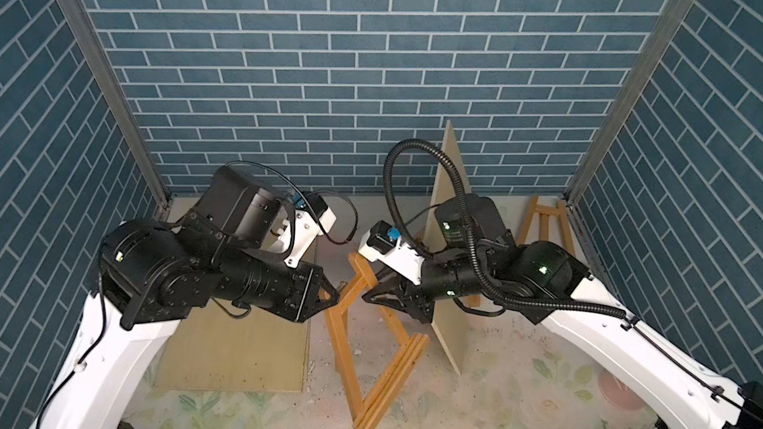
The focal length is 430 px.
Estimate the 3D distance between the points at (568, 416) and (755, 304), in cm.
37.4
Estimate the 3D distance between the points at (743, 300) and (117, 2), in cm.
127.6
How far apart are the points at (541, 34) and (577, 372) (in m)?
0.722
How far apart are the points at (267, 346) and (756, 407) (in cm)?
76.9
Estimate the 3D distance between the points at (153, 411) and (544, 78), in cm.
110.9
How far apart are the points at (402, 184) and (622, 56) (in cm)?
59.2
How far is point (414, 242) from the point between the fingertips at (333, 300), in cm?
13.0
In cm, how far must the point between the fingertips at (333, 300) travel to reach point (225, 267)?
18.5
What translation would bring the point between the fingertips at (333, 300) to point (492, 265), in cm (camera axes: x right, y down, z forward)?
18.5, -5.1, -6.8
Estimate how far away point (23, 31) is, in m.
0.739
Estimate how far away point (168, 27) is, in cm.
90.1
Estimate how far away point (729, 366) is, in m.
0.755
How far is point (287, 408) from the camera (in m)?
0.861
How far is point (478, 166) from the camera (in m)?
1.196
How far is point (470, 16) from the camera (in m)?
0.887
